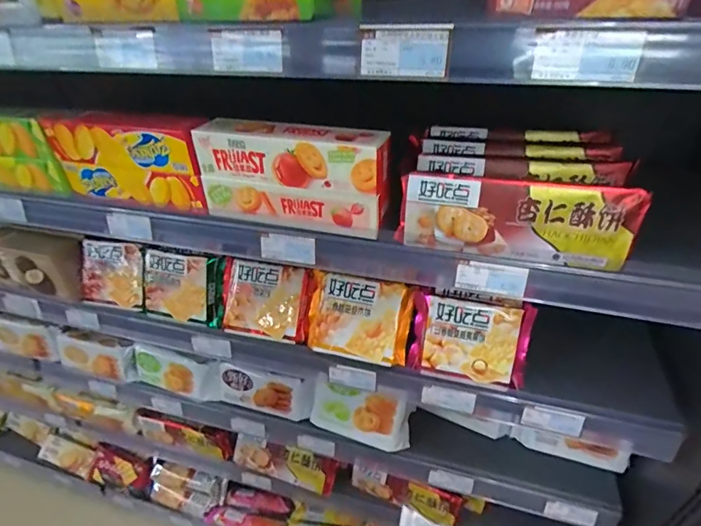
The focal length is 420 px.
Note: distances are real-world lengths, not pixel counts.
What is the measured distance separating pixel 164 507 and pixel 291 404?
1.984ft

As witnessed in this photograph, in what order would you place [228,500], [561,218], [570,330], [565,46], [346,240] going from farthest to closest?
[228,500] → [570,330] → [346,240] → [561,218] → [565,46]

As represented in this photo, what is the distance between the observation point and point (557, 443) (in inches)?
28.01

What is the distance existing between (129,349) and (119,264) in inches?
8.33

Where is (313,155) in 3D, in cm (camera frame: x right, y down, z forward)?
(-4.0, -11.7, 45.1)

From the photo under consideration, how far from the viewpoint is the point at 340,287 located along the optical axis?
609 millimetres

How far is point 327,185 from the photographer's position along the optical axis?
0.469 m

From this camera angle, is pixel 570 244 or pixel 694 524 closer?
pixel 570 244

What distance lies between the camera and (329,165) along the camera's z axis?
1.479 feet

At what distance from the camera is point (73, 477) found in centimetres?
118.1

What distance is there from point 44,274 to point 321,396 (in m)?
0.513

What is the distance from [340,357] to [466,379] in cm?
18.1

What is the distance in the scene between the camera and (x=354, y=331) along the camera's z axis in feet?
1.965

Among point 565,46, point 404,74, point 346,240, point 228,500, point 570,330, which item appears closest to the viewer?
point 565,46

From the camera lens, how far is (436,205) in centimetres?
44.8

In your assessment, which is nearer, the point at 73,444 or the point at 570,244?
the point at 570,244

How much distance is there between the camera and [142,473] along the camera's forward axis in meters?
1.123

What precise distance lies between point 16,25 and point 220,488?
104.6 cm

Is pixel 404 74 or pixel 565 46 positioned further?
pixel 404 74

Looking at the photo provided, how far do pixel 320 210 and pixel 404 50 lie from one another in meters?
0.197

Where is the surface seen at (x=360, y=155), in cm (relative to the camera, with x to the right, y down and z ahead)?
(1.0, -11.3, 43.7)

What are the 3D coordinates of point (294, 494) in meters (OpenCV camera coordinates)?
(-0.124, 0.516, 0.928)

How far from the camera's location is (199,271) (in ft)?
2.164
